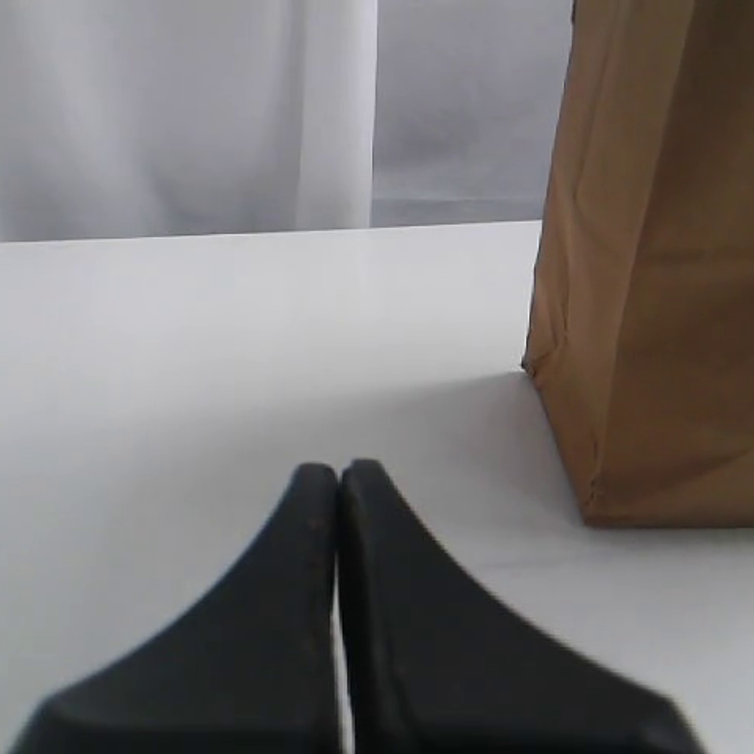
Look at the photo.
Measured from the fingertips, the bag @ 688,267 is 22.2 cm away.
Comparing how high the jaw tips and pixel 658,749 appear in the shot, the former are higher.
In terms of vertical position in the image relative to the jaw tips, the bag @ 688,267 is further up.
